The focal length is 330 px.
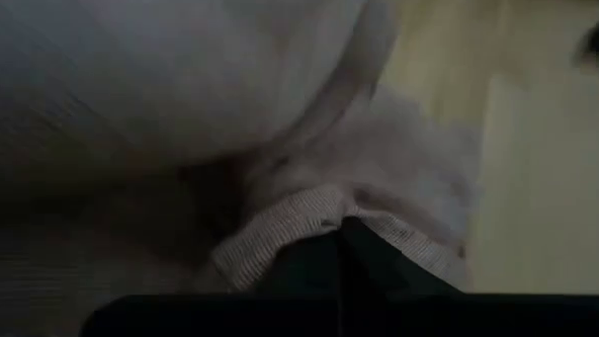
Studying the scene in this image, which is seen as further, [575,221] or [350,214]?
[575,221]

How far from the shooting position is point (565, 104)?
326 mm

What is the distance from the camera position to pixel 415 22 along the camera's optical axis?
37.4cm

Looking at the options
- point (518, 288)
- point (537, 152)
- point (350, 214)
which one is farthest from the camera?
point (537, 152)

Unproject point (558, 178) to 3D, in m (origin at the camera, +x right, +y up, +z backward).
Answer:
(0.236, -0.009, -0.291)

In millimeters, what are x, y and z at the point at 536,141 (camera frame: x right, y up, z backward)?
(228, 26, -307)

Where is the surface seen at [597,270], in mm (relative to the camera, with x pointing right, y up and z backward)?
(241, -83, -256)

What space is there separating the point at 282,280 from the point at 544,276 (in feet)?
0.93

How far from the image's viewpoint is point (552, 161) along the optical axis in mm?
298

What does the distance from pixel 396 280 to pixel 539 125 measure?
1.114ft

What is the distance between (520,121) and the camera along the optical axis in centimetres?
31.7

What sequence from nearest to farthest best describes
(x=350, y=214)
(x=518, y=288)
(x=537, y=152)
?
(x=350, y=214) < (x=518, y=288) < (x=537, y=152)

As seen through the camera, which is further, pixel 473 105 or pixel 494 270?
pixel 473 105

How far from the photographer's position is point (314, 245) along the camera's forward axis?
79 mm

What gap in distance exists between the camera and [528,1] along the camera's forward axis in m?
0.39

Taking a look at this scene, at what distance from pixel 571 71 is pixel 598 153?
100 mm

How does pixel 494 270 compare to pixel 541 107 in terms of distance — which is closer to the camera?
pixel 494 270

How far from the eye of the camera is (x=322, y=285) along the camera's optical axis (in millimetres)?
61

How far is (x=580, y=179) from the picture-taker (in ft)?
0.95

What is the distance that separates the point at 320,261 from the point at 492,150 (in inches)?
11.56

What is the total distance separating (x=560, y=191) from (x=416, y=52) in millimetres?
195

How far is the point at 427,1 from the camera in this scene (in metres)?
0.39

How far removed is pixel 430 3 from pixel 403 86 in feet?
0.44
